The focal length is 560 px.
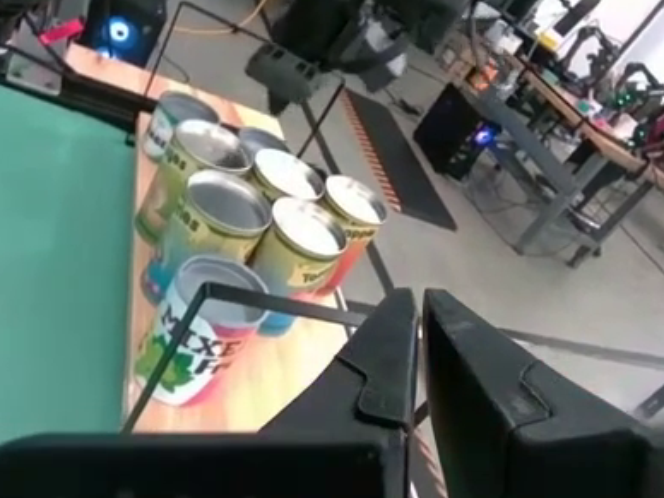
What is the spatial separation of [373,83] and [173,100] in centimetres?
21.0

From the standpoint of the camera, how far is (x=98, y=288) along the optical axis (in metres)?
0.468

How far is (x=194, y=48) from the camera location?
311.6 centimetres

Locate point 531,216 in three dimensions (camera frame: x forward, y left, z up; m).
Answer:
(3.406, -1.257, 0.205)

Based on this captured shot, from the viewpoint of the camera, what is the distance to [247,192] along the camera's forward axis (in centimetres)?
42.9

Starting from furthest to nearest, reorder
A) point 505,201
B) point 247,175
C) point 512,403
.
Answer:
point 505,201, point 247,175, point 512,403

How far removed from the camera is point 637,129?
3.050m

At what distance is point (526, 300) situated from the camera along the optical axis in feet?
9.061

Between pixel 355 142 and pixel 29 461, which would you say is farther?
pixel 355 142

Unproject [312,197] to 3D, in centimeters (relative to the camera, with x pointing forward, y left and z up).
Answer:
(47.3, 1.5, 4.4)

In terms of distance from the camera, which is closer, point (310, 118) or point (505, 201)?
point (310, 118)

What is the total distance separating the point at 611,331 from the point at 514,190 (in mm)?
1075

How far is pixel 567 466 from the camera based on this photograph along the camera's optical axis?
0.146 feet

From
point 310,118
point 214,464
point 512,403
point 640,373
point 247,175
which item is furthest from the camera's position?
point 310,118

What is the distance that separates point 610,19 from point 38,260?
461.5cm

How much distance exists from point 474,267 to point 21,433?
101.66 inches

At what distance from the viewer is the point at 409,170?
3.317 meters

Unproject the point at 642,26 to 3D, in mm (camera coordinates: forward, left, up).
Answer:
(3483, -2075, 1485)

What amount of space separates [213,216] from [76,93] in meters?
0.359

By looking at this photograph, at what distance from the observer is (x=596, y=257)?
378.4cm

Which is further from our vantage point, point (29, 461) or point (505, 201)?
point (505, 201)

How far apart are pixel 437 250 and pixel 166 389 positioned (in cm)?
243.0

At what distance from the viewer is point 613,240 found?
169.31 inches
